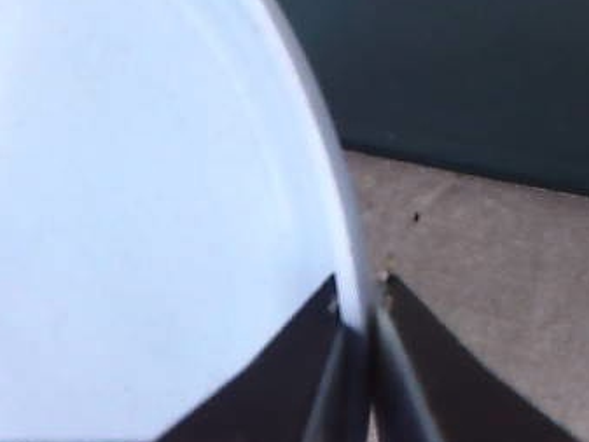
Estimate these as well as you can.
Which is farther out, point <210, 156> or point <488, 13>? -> For point <210, 156> versus point <488, 13>, the deeper object is point <488, 13>.
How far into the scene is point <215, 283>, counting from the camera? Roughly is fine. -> The picture puts point <215, 283> at a depth of 7 inches.
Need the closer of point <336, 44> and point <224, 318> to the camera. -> Comparing point <336, 44> with point <224, 318>, the nearer to the camera is point <224, 318>.
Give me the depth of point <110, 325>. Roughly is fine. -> From where the picture was taken, point <110, 325> is about 8 inches away.
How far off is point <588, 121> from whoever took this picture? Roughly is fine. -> The estimated depth of point <588, 121> from the camera is 13 inches.
